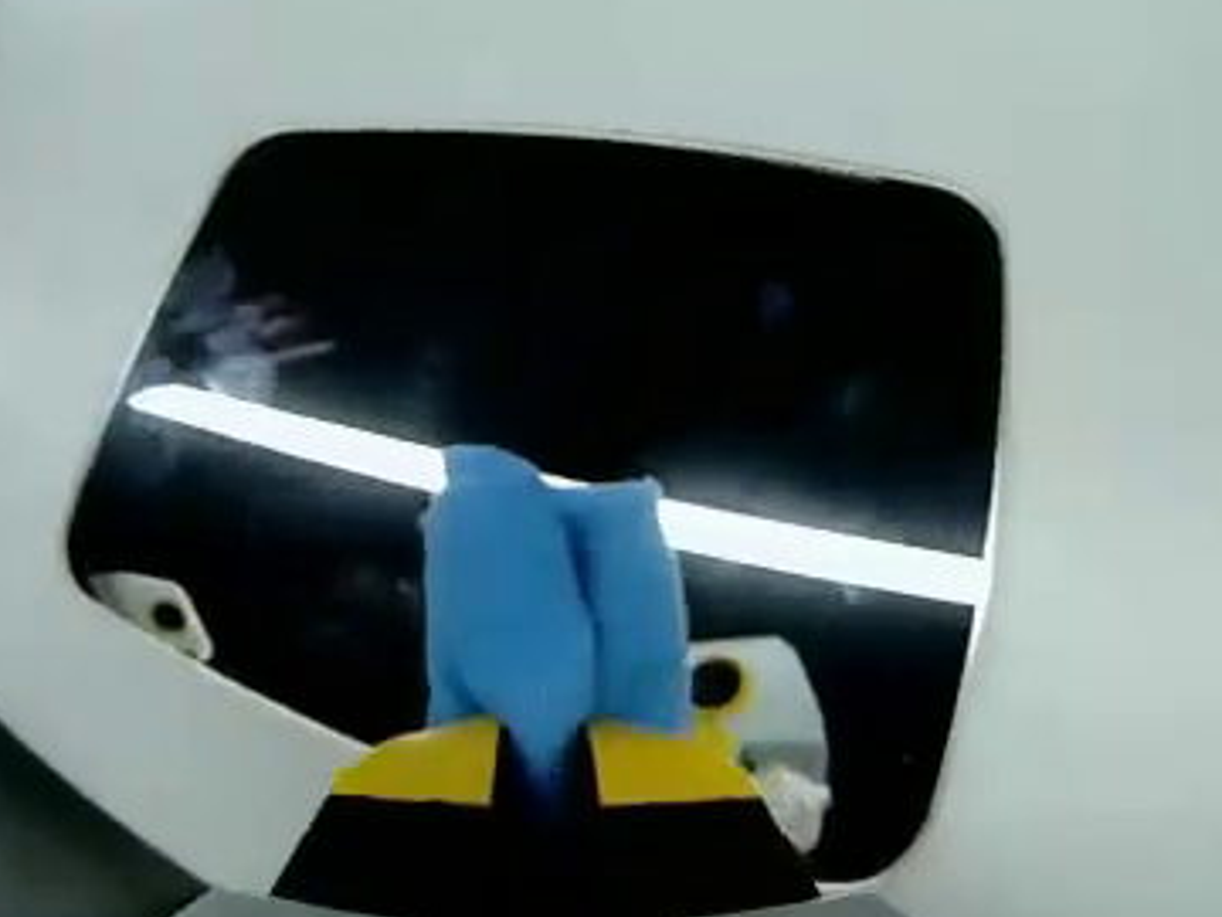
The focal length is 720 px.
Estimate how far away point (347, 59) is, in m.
0.233
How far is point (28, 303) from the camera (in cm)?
23.7
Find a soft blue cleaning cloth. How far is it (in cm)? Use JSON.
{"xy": [554, 616], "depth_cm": 10.7}
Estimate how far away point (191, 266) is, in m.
0.207
